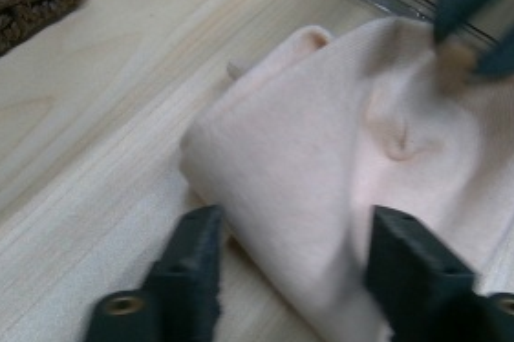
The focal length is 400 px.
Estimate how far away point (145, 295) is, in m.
0.064
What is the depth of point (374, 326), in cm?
9.1
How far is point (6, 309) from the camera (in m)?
0.101
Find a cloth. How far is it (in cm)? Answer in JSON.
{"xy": [330, 150], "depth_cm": 10.1}
